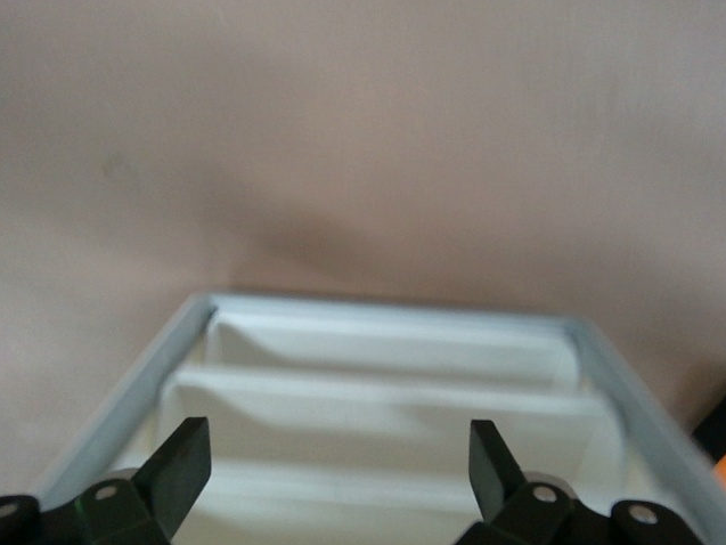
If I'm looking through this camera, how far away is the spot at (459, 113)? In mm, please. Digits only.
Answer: 269
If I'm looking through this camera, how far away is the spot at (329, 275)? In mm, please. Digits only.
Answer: 322
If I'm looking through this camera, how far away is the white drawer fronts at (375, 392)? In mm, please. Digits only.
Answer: 248
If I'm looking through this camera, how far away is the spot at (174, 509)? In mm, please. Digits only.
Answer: 123
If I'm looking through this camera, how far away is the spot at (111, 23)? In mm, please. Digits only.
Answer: 264
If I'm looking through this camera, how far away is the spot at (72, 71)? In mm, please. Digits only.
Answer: 277
